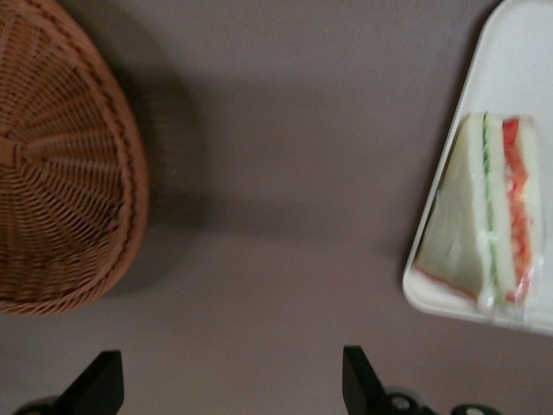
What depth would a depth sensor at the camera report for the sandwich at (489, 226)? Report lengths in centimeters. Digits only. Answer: 24.6
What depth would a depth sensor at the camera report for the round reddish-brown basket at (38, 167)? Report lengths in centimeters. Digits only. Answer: 33.9
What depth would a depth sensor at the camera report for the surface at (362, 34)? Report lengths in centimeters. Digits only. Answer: 28.6
